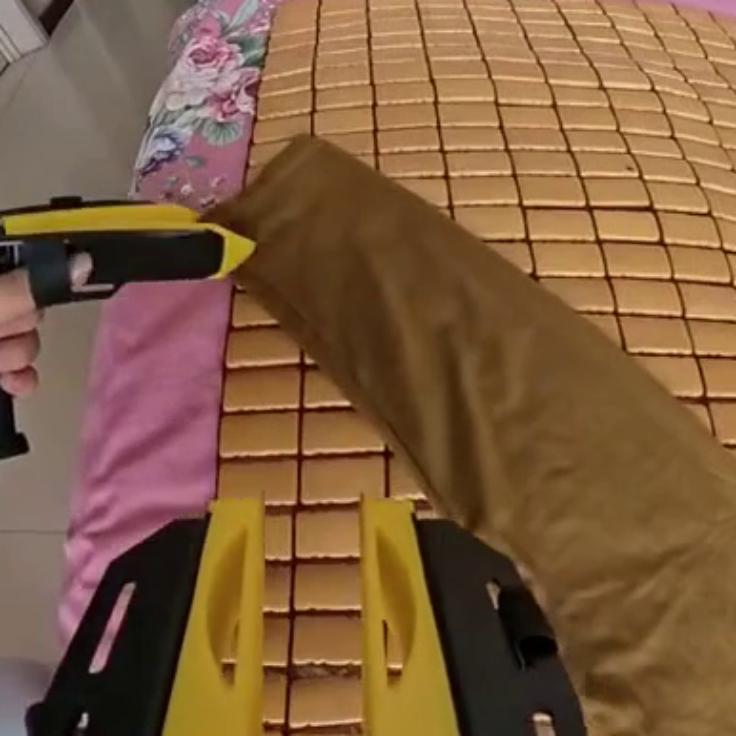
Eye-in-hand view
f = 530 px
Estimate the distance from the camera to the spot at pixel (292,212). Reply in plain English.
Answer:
The spot at pixel (292,212) lies at roughly 295 mm from the camera.
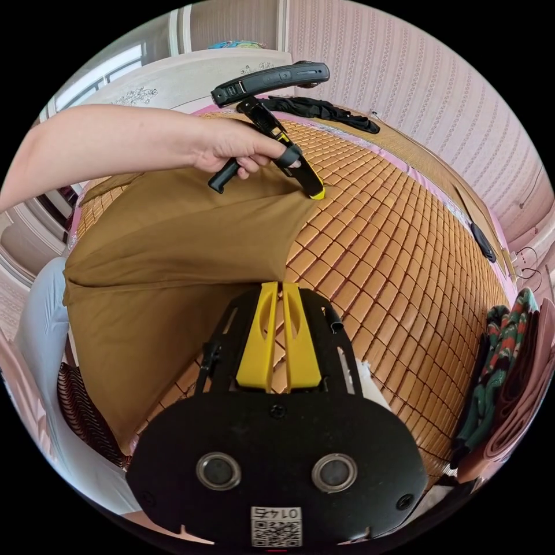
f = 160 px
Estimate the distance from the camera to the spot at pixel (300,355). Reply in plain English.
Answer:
The spot at pixel (300,355) lies at roughly 67 mm from the camera.
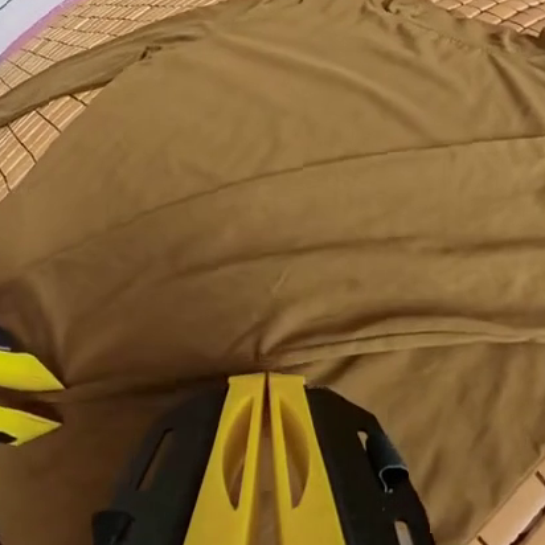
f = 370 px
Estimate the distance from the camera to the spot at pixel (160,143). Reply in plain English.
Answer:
The spot at pixel (160,143) lies at roughly 285 mm from the camera.
